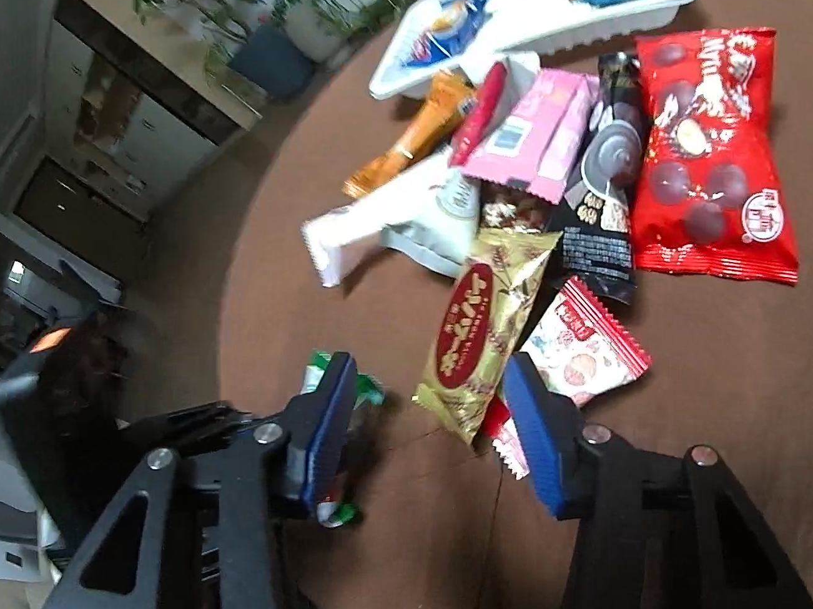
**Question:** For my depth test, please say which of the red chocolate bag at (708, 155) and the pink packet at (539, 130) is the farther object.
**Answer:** The pink packet.

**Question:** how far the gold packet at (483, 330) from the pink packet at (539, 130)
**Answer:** 87mm.

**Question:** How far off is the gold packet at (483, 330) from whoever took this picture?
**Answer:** 139mm.

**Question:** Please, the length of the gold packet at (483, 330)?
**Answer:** 81mm.

